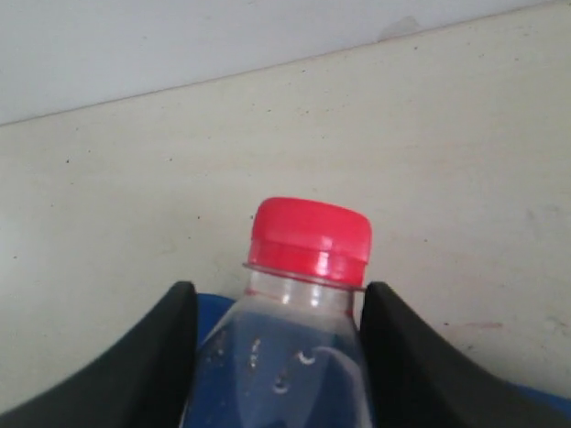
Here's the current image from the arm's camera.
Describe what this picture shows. A bottle with a bright red cap sits between two dark gripper fingers, with a pale, slightly marked surface behind it and some blue visible near the bottom.
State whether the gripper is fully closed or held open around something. Open around an object
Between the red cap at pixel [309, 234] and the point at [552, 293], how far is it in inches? My estimate is 3.0 inches.
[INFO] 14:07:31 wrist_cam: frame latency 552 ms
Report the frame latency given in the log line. 552 ms
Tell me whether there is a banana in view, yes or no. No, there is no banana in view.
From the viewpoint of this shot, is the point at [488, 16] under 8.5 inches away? yep
